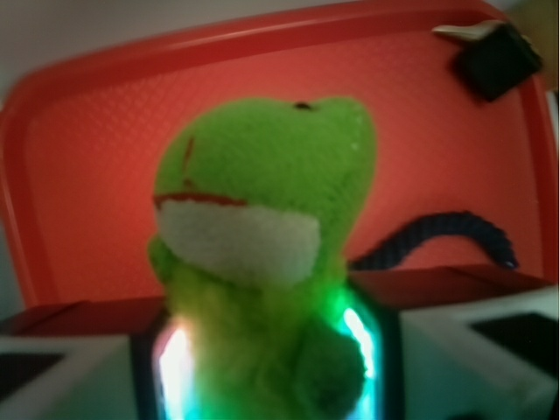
**Question:** How much distance separates the camera from pixel [161, 125] in inches?
**Answer:** 7.5

**Question:** Please estimate how far pixel [77, 225] lies from pixel [374, 24]. (Unit: inches)
**Answer:** 9.8

**Question:** Distance between pixel [535, 235] and pixel [161, 125] please
(Unit: inches)
**Answer:** 11.7

**Question:** i need the depth for pixel [107, 176]
(Unit: inches)
**Answer:** 7.4

**Question:** What is the direct line distance between pixel [284, 67] and pixel [102, 46] in inches?
**Answer:** 4.9

**Question:** How far does the camera sit from pixel [284, 67] in inches?
**Answer:** 7.6

**Question:** camera to pixel [77, 225] distance pls
(Unit: inches)
**Answer:** 7.5

**Question:** depth of pixel [374, 24]
(Unit: inches)
**Answer:** 7.6

